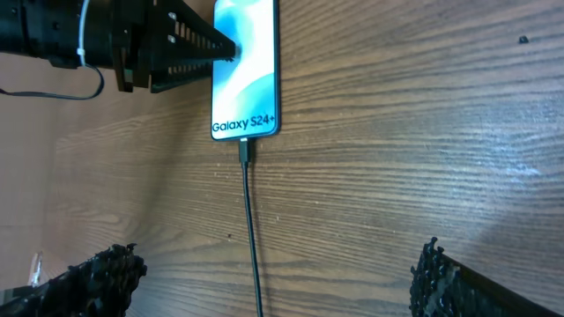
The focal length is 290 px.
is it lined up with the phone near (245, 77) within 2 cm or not no
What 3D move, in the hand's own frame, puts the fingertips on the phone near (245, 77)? 3.5 cm to the left; 2.5 cm up; 22.0 cm forward
